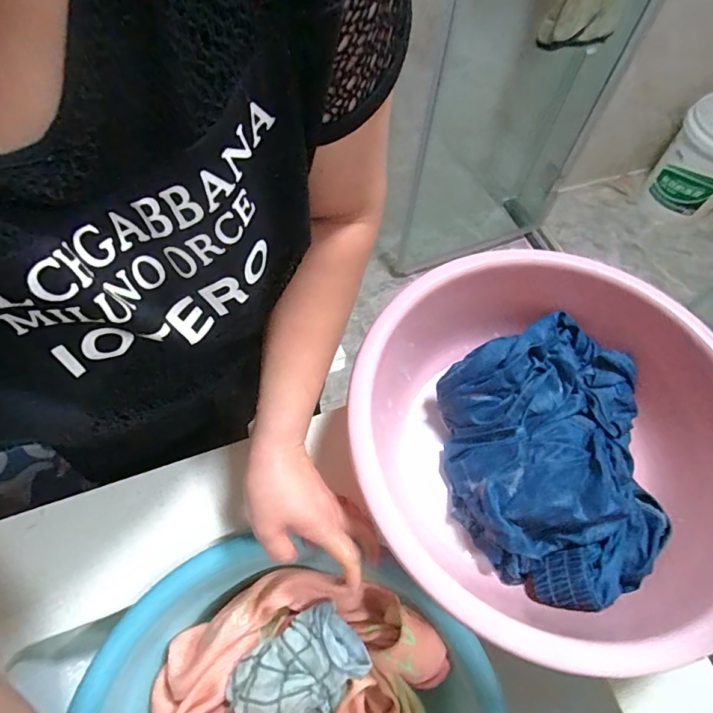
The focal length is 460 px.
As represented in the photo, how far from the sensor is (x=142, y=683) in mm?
432

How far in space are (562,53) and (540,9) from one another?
0.143 metres

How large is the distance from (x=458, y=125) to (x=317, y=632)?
1408 millimetres

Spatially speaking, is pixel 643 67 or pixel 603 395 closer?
pixel 603 395

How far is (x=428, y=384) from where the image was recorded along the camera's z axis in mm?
538

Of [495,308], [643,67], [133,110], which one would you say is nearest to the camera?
[133,110]

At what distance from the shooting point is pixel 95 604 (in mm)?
430

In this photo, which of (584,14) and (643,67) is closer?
(584,14)

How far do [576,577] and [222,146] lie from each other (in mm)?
442

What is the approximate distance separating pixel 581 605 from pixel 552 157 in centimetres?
141.9

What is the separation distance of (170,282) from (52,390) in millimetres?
86

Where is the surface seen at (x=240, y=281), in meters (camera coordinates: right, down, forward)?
(-0.069, -0.044, 0.275)

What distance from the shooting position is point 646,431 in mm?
504

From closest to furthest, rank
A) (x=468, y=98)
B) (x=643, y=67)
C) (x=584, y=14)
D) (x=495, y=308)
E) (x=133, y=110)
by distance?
1. (x=133, y=110)
2. (x=495, y=308)
3. (x=584, y=14)
4. (x=468, y=98)
5. (x=643, y=67)

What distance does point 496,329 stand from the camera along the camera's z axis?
0.534 metres

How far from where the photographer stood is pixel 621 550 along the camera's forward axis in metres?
0.421

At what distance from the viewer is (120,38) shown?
0.178 metres

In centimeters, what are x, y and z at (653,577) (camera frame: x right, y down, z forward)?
(27.2, 20.3, 41.6)

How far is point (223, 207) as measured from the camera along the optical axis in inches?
9.13

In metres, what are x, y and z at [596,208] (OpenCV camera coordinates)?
(0.869, -0.532, 1.689)

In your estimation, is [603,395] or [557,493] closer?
[557,493]

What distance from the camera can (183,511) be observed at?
471 mm

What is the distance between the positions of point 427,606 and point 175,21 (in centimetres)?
46.4
